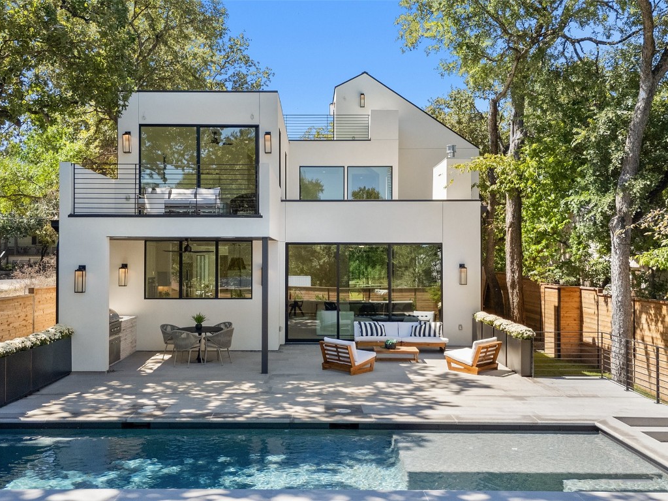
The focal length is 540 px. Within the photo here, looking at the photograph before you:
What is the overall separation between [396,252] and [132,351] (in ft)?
23.9

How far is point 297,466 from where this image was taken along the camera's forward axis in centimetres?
653

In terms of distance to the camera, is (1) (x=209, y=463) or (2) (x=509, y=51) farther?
(2) (x=509, y=51)

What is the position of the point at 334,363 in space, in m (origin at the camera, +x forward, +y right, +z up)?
(11.46, 0.00, -2.39)

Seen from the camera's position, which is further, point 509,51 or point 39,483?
point 509,51

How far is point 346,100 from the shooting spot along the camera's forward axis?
18.8 metres

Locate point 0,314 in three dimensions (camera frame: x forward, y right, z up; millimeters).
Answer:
(9500, -6031, -1153)

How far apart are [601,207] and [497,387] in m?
5.06

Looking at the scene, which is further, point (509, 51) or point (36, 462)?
point (509, 51)

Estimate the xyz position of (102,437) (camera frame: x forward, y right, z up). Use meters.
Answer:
(7.35, -3.22, -2.60)

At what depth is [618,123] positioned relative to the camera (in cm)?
1208

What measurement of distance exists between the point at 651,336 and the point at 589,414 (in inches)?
183

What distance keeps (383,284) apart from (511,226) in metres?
5.09

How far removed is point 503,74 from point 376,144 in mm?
4136

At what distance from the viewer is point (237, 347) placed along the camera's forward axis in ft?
45.2

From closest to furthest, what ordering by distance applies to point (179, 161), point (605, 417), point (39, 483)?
1. point (39, 483)
2. point (605, 417)
3. point (179, 161)

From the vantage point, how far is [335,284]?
14430 mm

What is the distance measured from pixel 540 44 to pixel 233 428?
1218cm

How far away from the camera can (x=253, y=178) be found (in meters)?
13.3

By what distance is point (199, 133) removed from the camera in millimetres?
13125

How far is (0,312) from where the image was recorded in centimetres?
948

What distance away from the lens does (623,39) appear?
1316 cm

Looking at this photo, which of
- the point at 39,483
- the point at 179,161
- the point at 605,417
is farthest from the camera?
the point at 179,161
